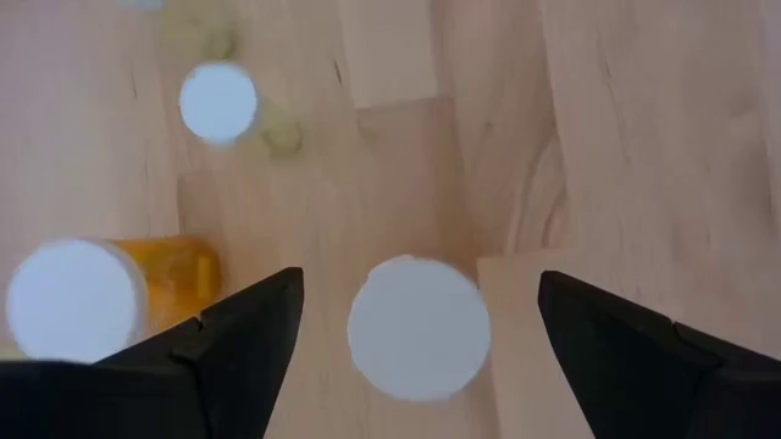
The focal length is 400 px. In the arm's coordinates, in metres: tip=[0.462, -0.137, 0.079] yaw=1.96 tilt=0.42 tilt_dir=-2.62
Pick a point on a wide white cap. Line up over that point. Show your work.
Wide white cap: pixel (217, 98)
Going straight down, the gripper lands at: (428, 286)
Gap right in the image ≈ -0.070 m
Gap up in the image ≈ 0.062 m
Image right, in the arm's axes = (cos(yaw), sin(yaw)) = (cos(1.96), sin(1.96)) = (-0.379, 0.925)
Image up, in the arm's axes = (-sin(yaw), cos(yaw)) = (-0.925, -0.379)
Move = gap right · image right + gap up · image up = -0.070 · (-0.379, 0.925) + 0.062 · (-0.925, -0.379) = (-0.031, -0.088) m
Target = tip + move = (0.462, -0.137) + (-0.031, -0.088) = (0.431, -0.225) m
Length of the move = √((-0.031)² + (-0.088)²) = 0.093 m
Lined up before moving (within 0.02 m)? 0.093 ≥ 0.02, so no
